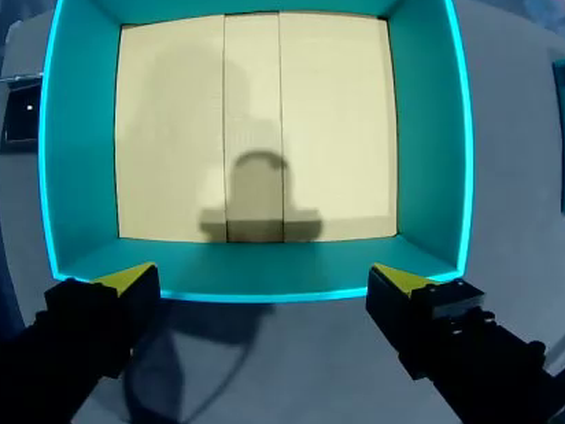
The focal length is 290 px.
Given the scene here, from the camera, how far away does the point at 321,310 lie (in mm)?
370

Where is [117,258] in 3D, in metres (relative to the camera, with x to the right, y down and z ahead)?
(-0.167, 0.053, 0.261)

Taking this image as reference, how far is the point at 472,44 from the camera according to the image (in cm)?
31.5

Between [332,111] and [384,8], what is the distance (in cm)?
15.3

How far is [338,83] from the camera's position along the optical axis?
0.314m

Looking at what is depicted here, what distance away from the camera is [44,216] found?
0.637ft

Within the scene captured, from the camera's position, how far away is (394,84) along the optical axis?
31.8cm

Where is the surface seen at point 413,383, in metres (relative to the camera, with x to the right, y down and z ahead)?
(0.228, 0.315, 0.413)

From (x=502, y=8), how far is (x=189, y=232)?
2.047ft

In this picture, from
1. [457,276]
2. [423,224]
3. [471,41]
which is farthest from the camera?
[471,41]

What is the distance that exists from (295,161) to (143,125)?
189mm

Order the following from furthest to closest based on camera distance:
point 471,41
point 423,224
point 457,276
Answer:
point 471,41
point 423,224
point 457,276

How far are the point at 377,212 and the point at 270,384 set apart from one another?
11.86 inches

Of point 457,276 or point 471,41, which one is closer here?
point 457,276

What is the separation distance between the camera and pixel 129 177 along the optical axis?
32.2 centimetres

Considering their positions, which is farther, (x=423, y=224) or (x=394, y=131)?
(x=394, y=131)

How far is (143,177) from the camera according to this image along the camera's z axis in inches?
12.72

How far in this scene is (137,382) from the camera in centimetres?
38.4

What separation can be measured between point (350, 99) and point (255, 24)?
0.485ft

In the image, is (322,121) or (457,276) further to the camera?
(322,121)

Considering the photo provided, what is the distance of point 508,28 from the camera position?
310mm

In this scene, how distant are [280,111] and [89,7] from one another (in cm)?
25.7

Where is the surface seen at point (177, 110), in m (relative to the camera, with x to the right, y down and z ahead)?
(-0.124, -0.116, 0.310)
